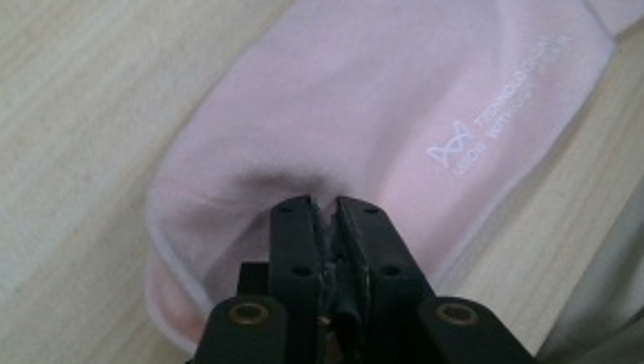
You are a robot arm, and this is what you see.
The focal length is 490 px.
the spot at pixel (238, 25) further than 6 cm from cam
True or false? True
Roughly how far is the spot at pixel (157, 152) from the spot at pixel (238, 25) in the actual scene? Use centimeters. 4.3
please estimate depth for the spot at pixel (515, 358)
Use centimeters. 6.2
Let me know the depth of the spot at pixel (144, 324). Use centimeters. 10.5
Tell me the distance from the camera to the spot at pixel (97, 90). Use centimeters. 12.1
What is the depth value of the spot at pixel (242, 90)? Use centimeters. 12.7
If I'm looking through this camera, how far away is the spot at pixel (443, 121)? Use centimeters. 12.4
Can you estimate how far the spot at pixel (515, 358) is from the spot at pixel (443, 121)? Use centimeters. 7.2
